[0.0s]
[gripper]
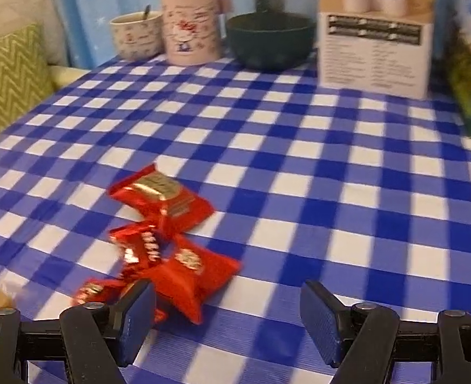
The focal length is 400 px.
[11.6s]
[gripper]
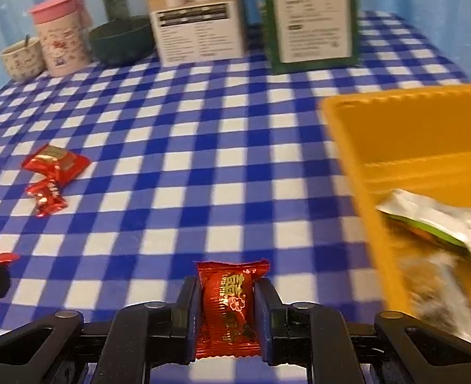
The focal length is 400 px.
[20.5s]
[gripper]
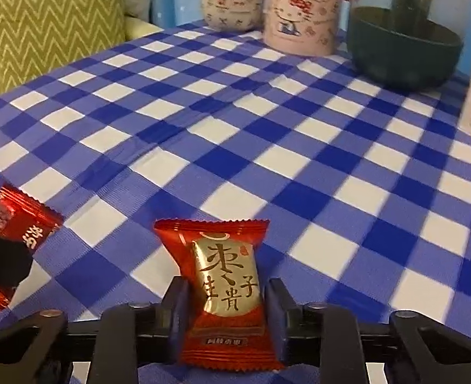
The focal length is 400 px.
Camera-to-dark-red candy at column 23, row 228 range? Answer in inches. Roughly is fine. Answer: 6
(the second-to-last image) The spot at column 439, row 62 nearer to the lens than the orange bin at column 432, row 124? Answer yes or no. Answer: No
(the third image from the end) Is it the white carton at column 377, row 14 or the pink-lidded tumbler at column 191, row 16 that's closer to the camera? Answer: white carton
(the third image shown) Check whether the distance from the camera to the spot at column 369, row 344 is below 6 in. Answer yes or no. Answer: Yes
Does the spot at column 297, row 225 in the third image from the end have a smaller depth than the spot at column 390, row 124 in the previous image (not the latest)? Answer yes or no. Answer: Yes
